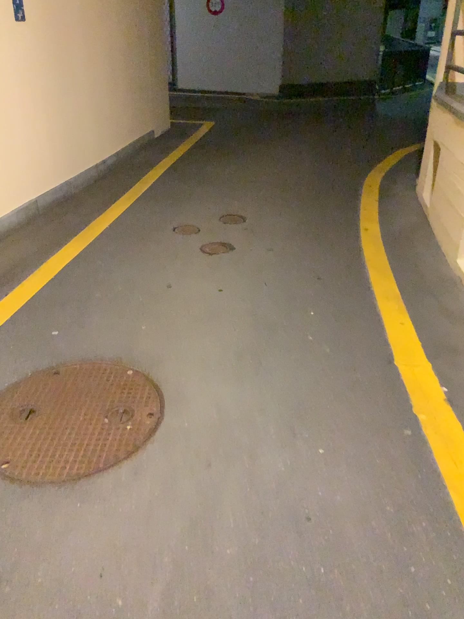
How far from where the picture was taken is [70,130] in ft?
15.6

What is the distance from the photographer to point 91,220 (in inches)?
168

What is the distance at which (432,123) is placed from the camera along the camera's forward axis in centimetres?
418

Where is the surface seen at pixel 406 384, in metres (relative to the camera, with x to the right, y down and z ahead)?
(0.79, 0.37, 2.31)

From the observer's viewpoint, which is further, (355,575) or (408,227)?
(408,227)

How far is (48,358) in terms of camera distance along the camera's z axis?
253 cm

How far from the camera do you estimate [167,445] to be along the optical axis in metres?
2.00

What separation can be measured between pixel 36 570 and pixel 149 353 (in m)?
1.19

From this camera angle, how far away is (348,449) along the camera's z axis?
196 cm

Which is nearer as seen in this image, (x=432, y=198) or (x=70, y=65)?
(x=432, y=198)

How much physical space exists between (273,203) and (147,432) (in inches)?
120

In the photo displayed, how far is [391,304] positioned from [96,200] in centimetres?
305

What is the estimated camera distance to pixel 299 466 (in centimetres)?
188

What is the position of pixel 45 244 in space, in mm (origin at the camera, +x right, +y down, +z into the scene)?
(-1390, -439, 3854)

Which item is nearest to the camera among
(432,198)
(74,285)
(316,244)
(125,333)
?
(125,333)

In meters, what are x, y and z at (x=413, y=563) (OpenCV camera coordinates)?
(0.55, 0.78, 1.54)

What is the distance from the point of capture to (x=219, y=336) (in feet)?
8.85

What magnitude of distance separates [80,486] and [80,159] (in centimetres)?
388

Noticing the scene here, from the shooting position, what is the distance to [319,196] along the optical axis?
15.8 feet

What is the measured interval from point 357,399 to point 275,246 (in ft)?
5.84

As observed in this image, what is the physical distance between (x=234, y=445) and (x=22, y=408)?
0.94 meters

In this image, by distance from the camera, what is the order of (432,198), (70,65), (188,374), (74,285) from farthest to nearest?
(70,65) → (432,198) → (74,285) → (188,374)
